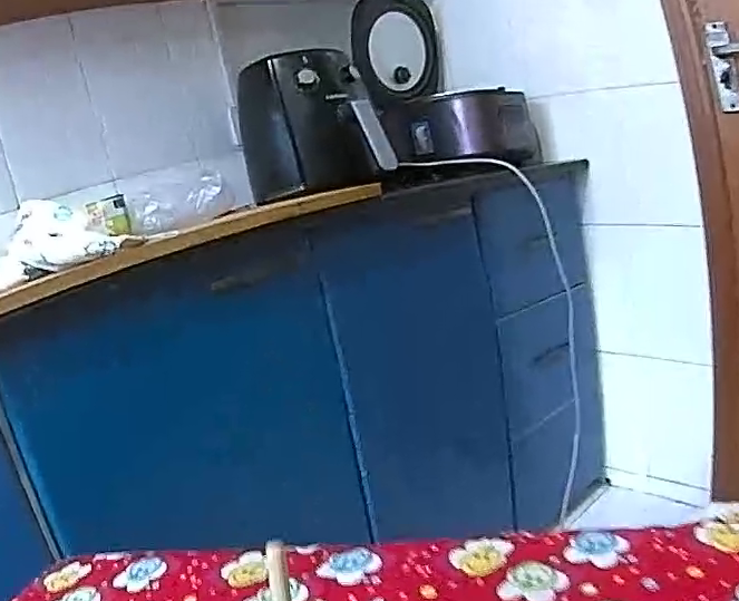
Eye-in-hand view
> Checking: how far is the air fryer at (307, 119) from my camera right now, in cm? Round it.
120 cm from the camera.
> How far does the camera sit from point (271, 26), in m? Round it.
That's 1.53 m.
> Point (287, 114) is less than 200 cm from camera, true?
Yes.
